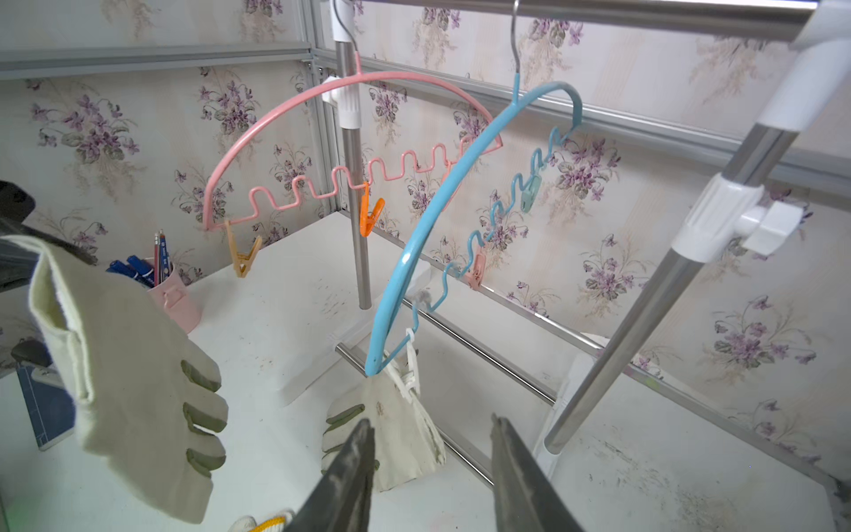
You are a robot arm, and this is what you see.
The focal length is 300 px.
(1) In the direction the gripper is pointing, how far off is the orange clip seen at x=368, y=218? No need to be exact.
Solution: 357 millimeters
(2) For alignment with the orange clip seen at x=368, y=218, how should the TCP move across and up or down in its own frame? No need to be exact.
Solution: 92 millimeters left / 52 millimeters down
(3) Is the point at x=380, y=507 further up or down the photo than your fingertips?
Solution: down
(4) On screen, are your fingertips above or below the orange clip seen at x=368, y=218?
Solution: below
